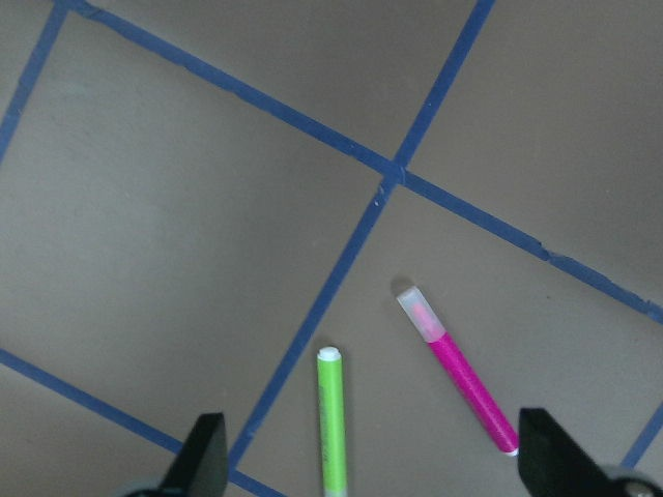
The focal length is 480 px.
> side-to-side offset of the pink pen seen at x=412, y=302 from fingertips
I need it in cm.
3.9 cm right
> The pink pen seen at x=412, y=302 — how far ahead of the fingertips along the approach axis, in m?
0.156 m
